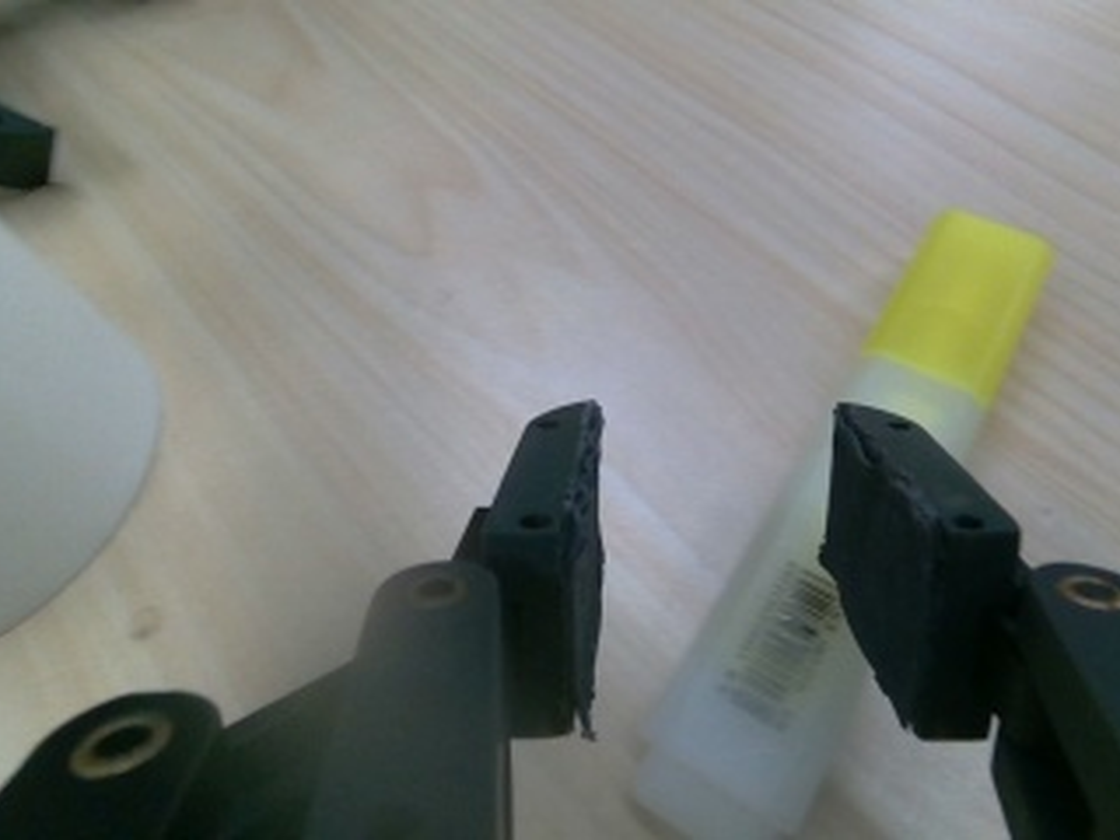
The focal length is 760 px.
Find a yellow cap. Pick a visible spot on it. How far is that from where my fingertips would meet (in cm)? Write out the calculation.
Where the fingertips would meet: pixel (709, 463), depth ≈ 11.2 cm
Yellow cap: pixel (957, 309), depth ≈ 13.9 cm
Forward = object depth - fingertip depth = 13.9 - 11.2 = 2.7 cm
Right of the fingertips ≈ 4.7 cm
Down from the fingertips ≈ -2.6 cm
Total distance = √(forward² + right² + down²) = √(2.7² + 4.7² + (-2.6)²) = 6.0 cm
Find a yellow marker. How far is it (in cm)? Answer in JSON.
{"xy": [747, 726], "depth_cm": 12.1}
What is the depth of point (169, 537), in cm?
14.7
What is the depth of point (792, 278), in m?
0.167
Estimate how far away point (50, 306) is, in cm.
13.6
